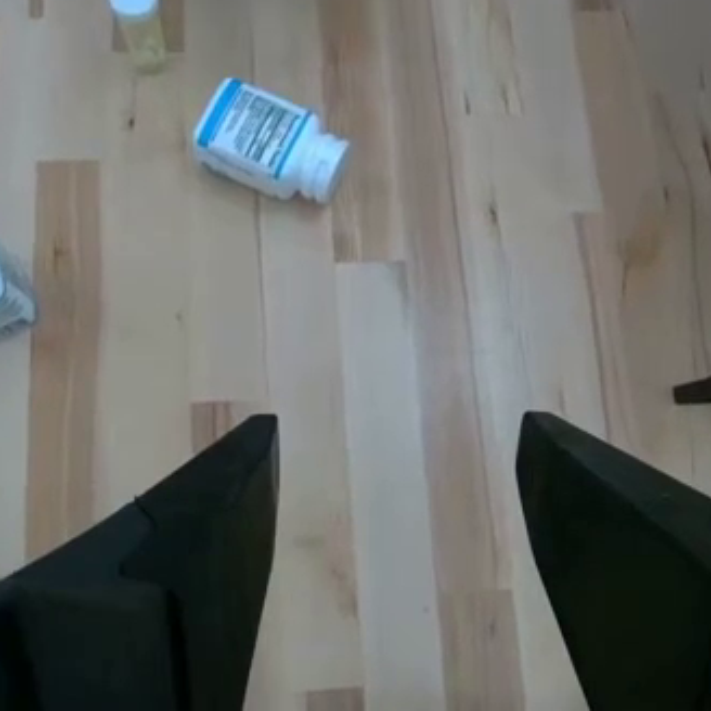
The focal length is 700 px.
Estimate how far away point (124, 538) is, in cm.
6.6
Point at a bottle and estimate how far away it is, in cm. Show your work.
Position in the image: (263, 144)
Opposite edges: (201, 115), (339, 174)
Apparent size = sqrt((339 - 201)**2 + (174 - 115)**2) = 150 px
Real size ~ 8.6 cm
Depth = focal length * real size / apparent size = 700 * 8.6 / 150 = 40.1 cm
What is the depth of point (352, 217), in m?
0.434
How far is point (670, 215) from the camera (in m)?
0.452
